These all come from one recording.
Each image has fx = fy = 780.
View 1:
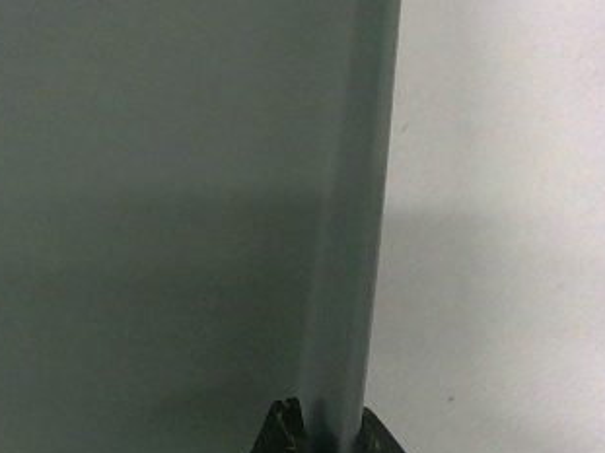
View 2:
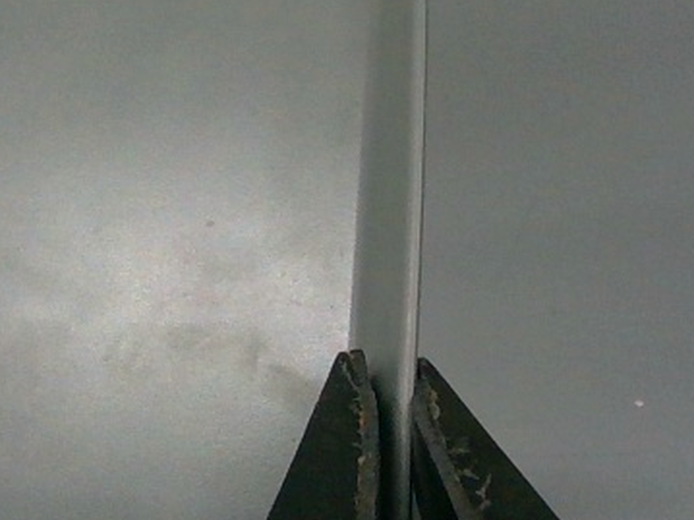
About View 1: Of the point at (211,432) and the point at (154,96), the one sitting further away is the point at (154,96).
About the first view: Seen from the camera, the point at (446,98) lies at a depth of 155 millimeters.
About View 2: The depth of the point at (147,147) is 122 millimeters.
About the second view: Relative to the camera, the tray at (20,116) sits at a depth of 125 millimeters.
